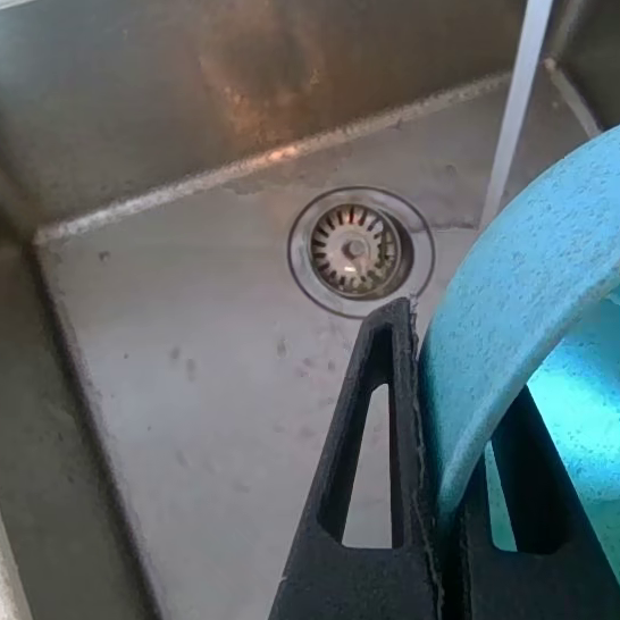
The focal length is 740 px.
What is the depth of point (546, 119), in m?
0.657
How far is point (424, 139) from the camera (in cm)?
65.8
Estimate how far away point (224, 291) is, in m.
0.592
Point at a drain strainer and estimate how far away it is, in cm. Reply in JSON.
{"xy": [359, 254], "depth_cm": 61.5}
